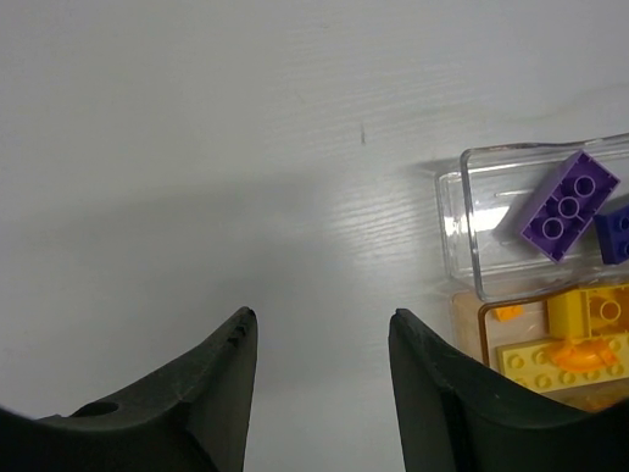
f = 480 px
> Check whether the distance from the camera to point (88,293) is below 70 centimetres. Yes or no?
Yes.
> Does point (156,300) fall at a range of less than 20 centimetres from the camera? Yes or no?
No.
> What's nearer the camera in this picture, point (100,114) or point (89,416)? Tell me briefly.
Looks like point (89,416).
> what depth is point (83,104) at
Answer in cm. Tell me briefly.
It's about 30.5 centimetres away.
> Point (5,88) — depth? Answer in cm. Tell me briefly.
Its depth is about 30.5 centimetres.
